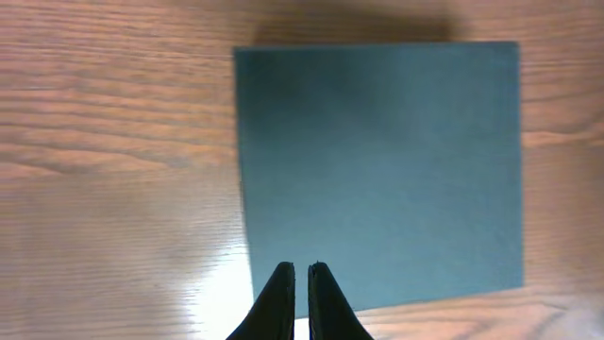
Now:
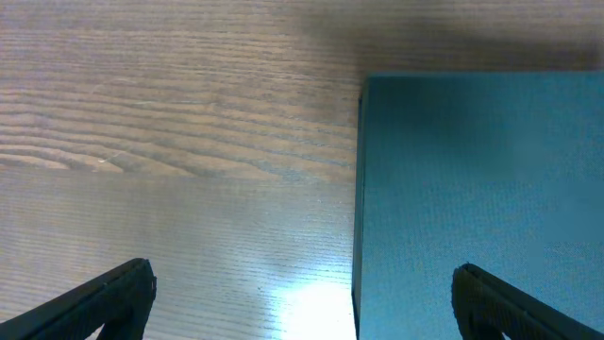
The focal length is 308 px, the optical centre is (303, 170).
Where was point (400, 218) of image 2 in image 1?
[280, 194]
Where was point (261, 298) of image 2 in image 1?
[160, 295]
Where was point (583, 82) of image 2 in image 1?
[428, 53]
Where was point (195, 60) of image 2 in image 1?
[39, 37]
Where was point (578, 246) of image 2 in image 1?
[434, 199]
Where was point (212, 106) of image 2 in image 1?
[71, 91]
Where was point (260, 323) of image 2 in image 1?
[161, 321]
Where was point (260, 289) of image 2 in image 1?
[157, 286]
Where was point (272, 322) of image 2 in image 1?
[175, 317]
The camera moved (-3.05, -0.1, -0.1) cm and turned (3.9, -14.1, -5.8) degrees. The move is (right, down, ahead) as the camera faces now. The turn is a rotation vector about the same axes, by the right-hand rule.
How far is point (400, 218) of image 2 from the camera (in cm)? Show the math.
Match in image 1: (280, 194)
Lens distortion: small
With the camera's turn undone = (280, 194) rotated by (-3.9, 14.1, 5.8) degrees = (353, 217)
Shift in x = 353 − 400 = -47 px
Pixels from centre = 353 − 303 = 50 px
Depth = (focal length × move right − pixels from centre × move ahead) ÷ shift = (308 × (-3.05) − 50 × (-0.1)) ÷ (-47) = (-939.4 − (-5)) ÷ (-47) = -934.4 ÷ (-47) = 19.9 cm
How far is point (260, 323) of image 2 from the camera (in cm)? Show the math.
Match in image 1: (161, 321)
Lens distortion: small
With the camera's turn undone = (161, 321) rotated by (-3.9, 14.1, 5.8) degrees = (228, 323)
Shift in x = 228 − 260 = -32 px
Pixels from centre = 228 − 303 = -75 px
Depth = (focal length × move right − pixels from centre × move ahead) ÷ shift = (308 × (-3.05) − (-75) × (-0.1)) ÷ (-32) = (-939.4 − 7.5) ÷ (-32) = -946.9 ÷ (-32) = 29.6 cm
